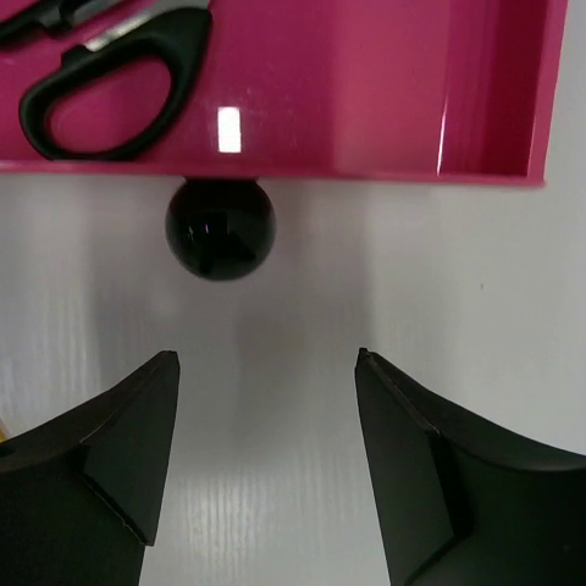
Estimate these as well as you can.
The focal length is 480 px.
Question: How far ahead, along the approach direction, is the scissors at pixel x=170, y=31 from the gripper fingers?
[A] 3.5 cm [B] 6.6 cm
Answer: B

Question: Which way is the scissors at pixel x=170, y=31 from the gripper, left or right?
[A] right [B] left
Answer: B

